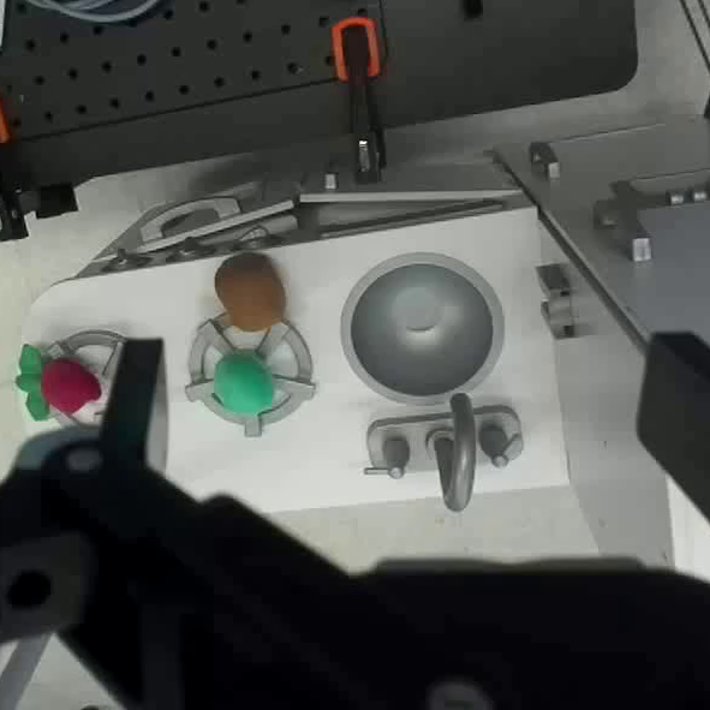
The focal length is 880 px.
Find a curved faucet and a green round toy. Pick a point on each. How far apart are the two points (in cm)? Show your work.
Curved faucet: pixel (452, 453), depth ~ 85.9 cm
Green round toy: pixel (244, 381), depth ~ 85.8 cm
Difference across the image ~ 21.4 cm
Depth difference = 85.9 - 85.8 = 0.1 cm
Total distance = sqrt(difference across the image**2 + depth difference**2) = sqrt(21.4**2 + 0.1**2) = 21.4 cm
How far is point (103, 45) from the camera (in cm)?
62.0
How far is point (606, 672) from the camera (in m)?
0.08
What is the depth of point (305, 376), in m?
0.91
